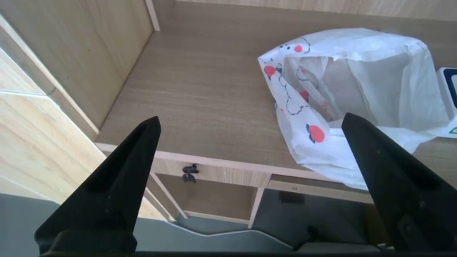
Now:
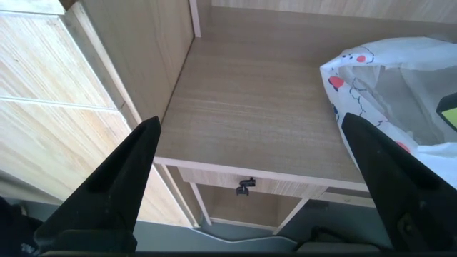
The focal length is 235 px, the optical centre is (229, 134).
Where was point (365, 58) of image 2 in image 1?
[302, 48]
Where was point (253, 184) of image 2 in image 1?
[197, 171]
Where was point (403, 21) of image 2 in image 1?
[360, 15]
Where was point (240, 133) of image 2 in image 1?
[183, 121]
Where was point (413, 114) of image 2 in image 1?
[354, 103]
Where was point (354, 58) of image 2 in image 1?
[291, 48]
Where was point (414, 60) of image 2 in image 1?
[351, 50]
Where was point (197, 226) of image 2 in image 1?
[173, 220]
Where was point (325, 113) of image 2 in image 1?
[268, 102]
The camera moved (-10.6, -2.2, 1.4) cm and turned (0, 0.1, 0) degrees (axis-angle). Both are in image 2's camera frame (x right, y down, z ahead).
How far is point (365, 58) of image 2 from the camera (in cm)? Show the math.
Match in image 1: (302, 48)
Lens distortion: small
With the camera's turn undone = (302, 48) rotated by (0, -0.1, 0) degrees = (302, 48)
Shift in x = 302 - 365 = -63 px
Pixels from centre = 302 - 229 = 73 px
Depth = (focal length * move right - pixels from centre * move ahead) / shift = (235 * (-10.6) - 73 * 1.4) / (-63) = (-2491 - 102.2) / (-63) = -2593.2 / (-63) = 41.2 cm
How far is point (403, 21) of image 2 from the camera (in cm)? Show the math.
Match in image 1: (360, 15)
Lens distortion: small
With the camera's turn undone = (360, 15) rotated by (0, -0.1, 0) degrees = (359, 15)
Shift in x = 359 - 403 = -44 px
Pixels from centre = 359 - 229 = 130 px
Depth = (focal length * move right - pixels from centre * move ahead) / shift = (235 * (-10.6) - 130 * 1.4) / (-44) = (-2491 - 182) / (-44) = -2673 / (-44) = 60.8 cm
